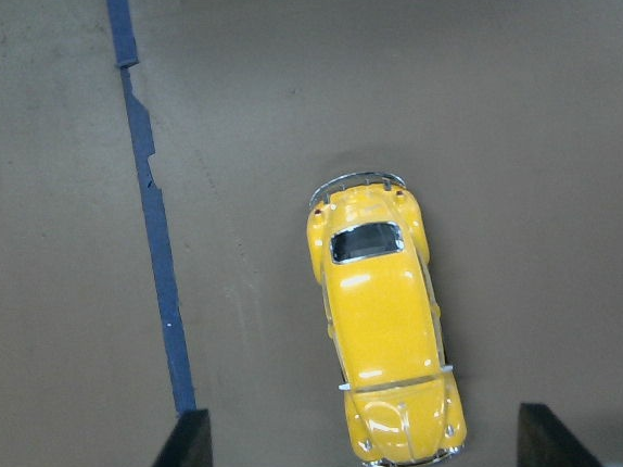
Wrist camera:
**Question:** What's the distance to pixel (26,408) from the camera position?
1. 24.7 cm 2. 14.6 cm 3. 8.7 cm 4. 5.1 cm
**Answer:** 1. 24.7 cm

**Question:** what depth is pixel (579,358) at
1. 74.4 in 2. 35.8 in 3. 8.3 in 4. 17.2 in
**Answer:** 3. 8.3 in

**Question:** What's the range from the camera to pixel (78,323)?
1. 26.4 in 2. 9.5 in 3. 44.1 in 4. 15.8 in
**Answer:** 2. 9.5 in

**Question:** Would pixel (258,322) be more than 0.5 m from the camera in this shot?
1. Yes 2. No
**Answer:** 2. No

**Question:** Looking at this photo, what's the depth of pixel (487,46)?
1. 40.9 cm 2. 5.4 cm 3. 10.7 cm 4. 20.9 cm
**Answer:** 4. 20.9 cm

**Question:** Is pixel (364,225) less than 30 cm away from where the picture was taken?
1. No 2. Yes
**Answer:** 2. Yes

